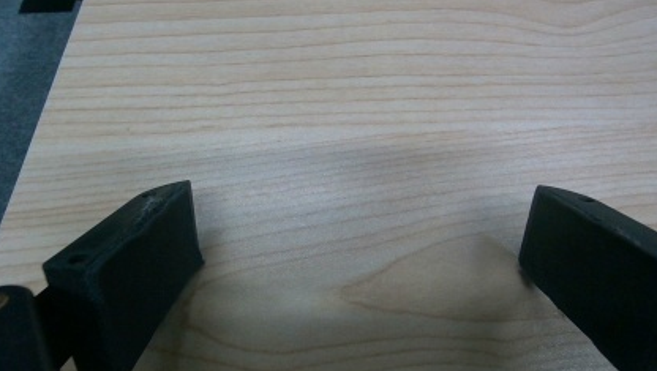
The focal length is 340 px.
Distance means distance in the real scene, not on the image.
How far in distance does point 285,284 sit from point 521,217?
73mm

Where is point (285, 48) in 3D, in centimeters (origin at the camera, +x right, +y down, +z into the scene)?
(-1.7, -5.3, 13.1)

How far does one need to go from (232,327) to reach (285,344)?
0.047 feet

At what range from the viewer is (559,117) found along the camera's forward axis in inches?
4.67

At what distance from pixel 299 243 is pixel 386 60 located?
0.077 m

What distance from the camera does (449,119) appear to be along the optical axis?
0.118 meters

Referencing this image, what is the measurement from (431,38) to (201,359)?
0.134 m

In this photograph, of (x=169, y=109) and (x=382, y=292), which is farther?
(x=169, y=109)

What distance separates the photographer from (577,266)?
0.231 feet

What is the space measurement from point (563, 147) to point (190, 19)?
146 mm

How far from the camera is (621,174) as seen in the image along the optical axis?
0.109 metres

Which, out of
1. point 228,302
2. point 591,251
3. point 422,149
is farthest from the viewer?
point 422,149

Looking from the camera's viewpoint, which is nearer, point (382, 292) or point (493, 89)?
point (382, 292)

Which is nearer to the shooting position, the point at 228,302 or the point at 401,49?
the point at 228,302

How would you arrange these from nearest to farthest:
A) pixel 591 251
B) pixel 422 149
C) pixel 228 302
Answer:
pixel 591 251
pixel 228 302
pixel 422 149

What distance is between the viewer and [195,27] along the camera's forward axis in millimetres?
136

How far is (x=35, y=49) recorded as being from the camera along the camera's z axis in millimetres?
992

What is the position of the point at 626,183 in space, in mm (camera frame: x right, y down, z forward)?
(94, -1, 108)

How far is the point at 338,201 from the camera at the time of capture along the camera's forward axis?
0.342 feet

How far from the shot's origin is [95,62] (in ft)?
0.418

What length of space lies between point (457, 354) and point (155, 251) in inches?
2.98

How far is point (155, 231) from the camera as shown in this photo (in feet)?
0.222

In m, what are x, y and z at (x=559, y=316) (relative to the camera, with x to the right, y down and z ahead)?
(0.061, 0.035, 0.091)
